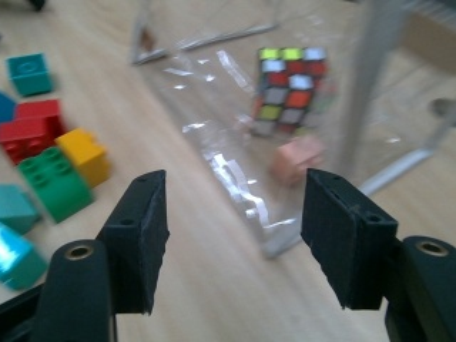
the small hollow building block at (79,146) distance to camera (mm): 219
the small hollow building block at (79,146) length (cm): 4.2
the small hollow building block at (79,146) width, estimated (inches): 0.8
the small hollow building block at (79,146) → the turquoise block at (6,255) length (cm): 8.3
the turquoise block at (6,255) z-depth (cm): 16.9
